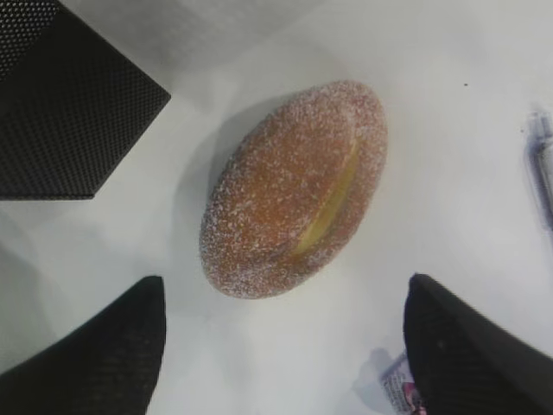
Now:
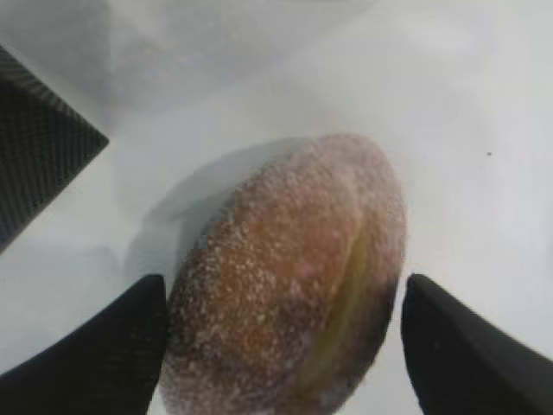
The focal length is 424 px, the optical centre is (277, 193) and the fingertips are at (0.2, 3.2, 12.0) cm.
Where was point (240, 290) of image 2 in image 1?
[268, 180]
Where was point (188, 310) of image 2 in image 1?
[232, 190]
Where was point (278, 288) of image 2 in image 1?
[293, 182]
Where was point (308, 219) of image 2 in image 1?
[318, 138]
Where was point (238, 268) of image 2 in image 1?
[268, 165]
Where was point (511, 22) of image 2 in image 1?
out of view
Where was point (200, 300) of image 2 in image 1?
[240, 183]
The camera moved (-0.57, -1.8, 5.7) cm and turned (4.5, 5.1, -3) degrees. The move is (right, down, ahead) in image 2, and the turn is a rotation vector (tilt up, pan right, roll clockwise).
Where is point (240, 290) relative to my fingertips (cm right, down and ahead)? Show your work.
Same point in image 1: (268, 180)
Lens distortion: small
With the camera's turn undone = (268, 180) rotated by (-4.5, -5.1, 3) degrees = (230, 212)
Shift in y = 212 - 290 = -78 px
Pixels from centre = 212 - 193 = 19 px
Depth = (focal length * move down - pixels from centre * move ahead) / shift = (424 * (-1.8) - 19 * 5.7) / (-78) = (-763.2 - 108.3) / (-78) = -871.5 / (-78) = 11.2 cm
Right of the camera = (x - centre x) * depth / focal length = (240 - 277) * 11.2 / 424 = -1.0 cm
Down from the camera = (y - centre y) * depth / focal length = (290 - 193) * 11.2 / 424 = 2.6 cm
Offset = (right, down, depth) - fingertips = (-1.0, 2.6, 11.2) - (0.2, 3.2, 12.0) = (-1.2, -0.6, -0.8) cm
If I closed now, would that point be between the fingertips? yes
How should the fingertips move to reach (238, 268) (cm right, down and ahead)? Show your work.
Same point in image 1: (268, 165)
Lens distortion: small
With the camera's turn undone = (268, 165) rotated by (-4.5, -5.1, 3) degrees = (231, 197)
Shift in y = 197 - 268 = -71 px
Pixels from centre = 197 - 193 = 4 px
Depth = (focal length * move down - pixels from centre * move ahead) / shift = (424 * (-1.8) - 4 * 5.7) / (-71) = (-763.2 - 22.8) / (-71) = -786 / (-71) = 11.1 cm
Right of the camera = (x - centre x) * depth / focal length = (238 - 277) * 11.1 / 424 = -1.0 cm
Down from the camera = (y - centre y) * depth / focal length = (268 - 193) * 11.1 / 424 = 2.0 cm
Offset = (right, down, depth) - fingertips = (-1.0, 2.0, 11.1) - (0.2, 3.2, 12.0) = (-1.2, -1.2, -0.9) cm
If I closed now, would that point be between the fingertips? maybe
